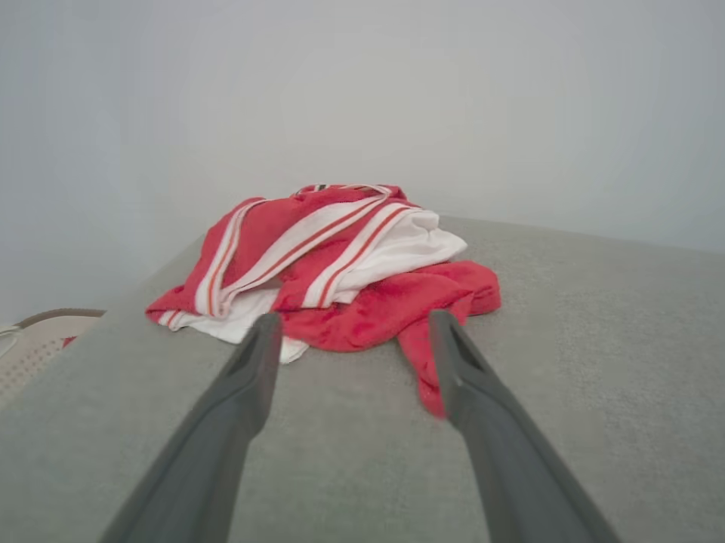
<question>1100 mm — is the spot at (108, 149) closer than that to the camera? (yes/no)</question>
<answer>Yes.</answer>
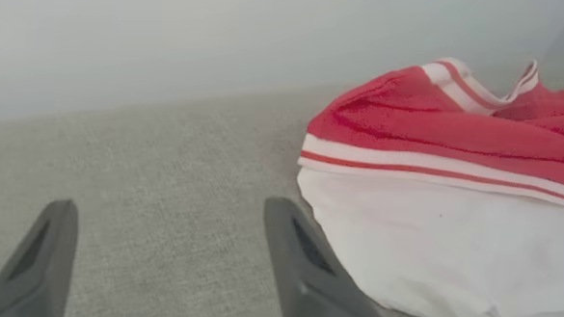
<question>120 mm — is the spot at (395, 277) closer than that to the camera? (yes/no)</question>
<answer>No.</answer>
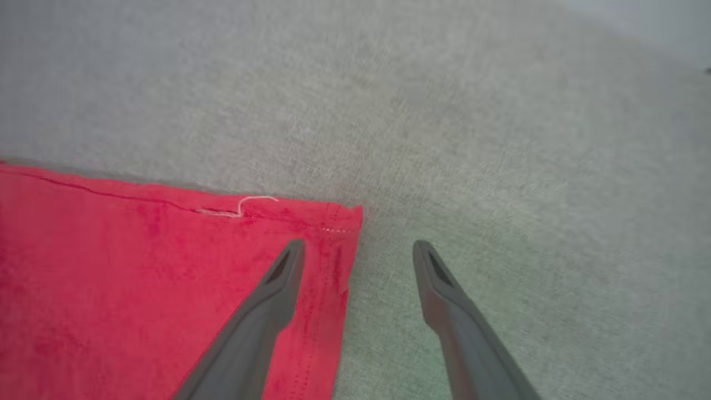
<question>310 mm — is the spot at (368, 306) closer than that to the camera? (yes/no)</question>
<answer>Yes.</answer>
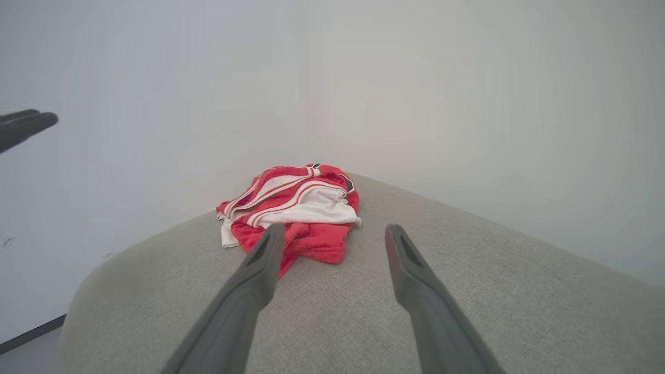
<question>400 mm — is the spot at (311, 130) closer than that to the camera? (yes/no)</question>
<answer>No.</answer>
